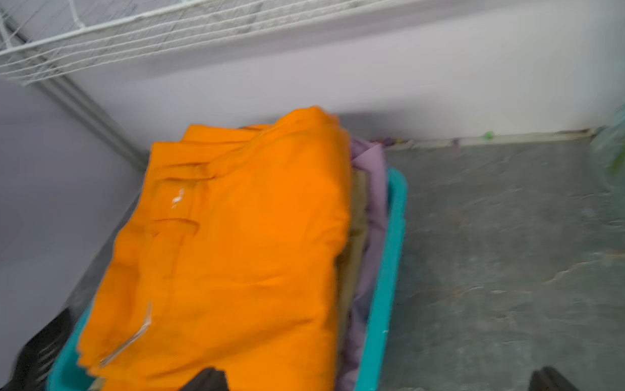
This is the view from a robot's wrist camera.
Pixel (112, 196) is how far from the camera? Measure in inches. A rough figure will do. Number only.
29
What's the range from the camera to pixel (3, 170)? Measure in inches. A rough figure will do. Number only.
24
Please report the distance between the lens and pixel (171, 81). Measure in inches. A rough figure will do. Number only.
24
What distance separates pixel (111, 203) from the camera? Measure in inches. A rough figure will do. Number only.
29
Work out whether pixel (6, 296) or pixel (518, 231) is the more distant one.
pixel (6, 296)
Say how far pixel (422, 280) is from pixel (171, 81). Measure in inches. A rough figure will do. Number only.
20
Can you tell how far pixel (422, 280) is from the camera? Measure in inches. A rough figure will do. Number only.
15
